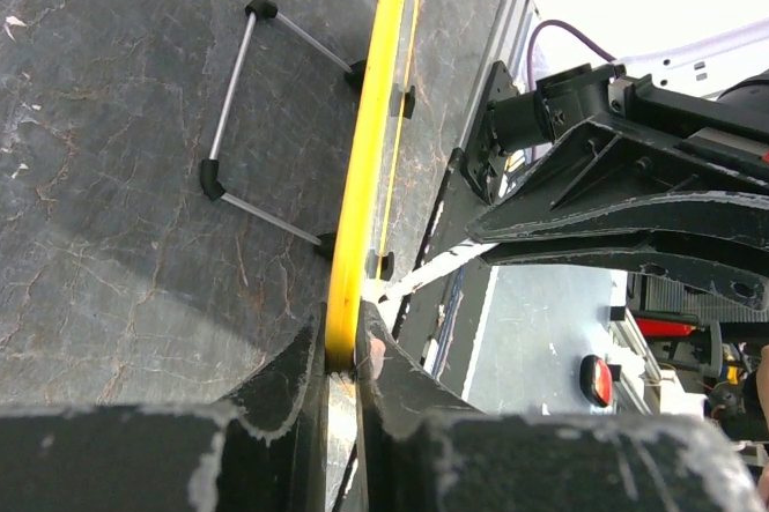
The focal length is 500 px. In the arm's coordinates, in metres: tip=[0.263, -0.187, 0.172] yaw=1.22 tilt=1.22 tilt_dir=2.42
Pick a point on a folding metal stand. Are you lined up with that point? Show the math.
Folding metal stand: pixel (259, 9)
Going straight down, the gripper lands at: (127, 328)
Offset right in the picture ≈ 0.073 m
Offset up in the picture ≈ 0.223 m
Picture right, in the arm's axes = (cos(yaw), sin(yaw)) = (cos(1.22), sin(1.22)) = (0.344, 0.939)
Picture up, in the arm's axes = (-sin(yaw), cos(yaw)) = (-0.939, 0.344)
Move = offset right × picture right + offset up × picture up = 0.073 × (0.344, 0.939) + 0.223 × (-0.939, 0.344) = (-0.184, 0.145) m
New position = tip + move = (0.263, -0.187) + (-0.184, 0.145) = (0.079, -0.042) m
Distance to move = √((-0.184)² + 0.145²) = 0.234 m
Lined up (within 0.02 m)? 0.234 ≥ 0.02, so no
